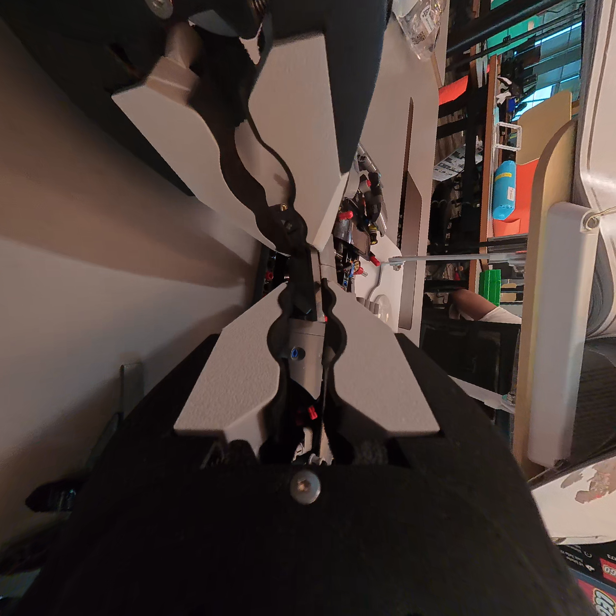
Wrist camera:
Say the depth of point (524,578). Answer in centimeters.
The camera is 3.9 centimeters from point (524,578).
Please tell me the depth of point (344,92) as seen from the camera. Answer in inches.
Point (344,92) sits about 2.8 inches away.
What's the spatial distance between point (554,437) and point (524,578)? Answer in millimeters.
Close to 243 millimeters.
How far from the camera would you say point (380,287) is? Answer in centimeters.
About 33.0 centimeters.
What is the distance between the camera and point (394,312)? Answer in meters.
I'd say 0.385 meters.
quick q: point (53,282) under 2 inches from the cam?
No.
